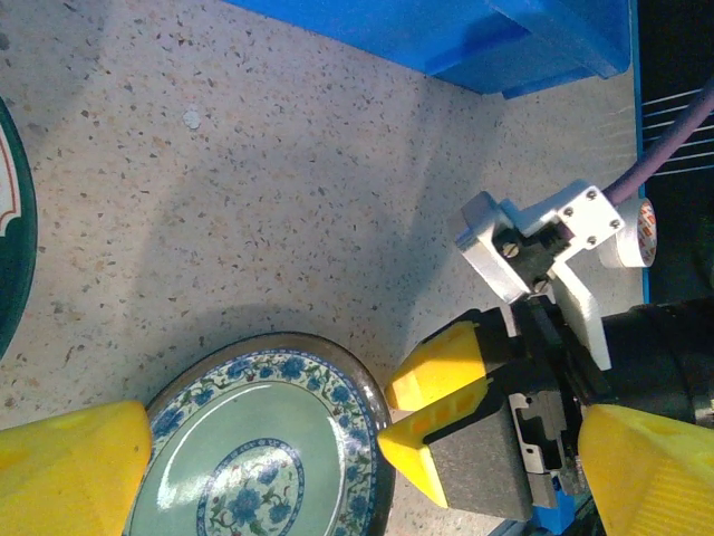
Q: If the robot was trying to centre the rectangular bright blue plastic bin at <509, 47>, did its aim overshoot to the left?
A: yes
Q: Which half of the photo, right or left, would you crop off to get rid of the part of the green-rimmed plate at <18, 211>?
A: left
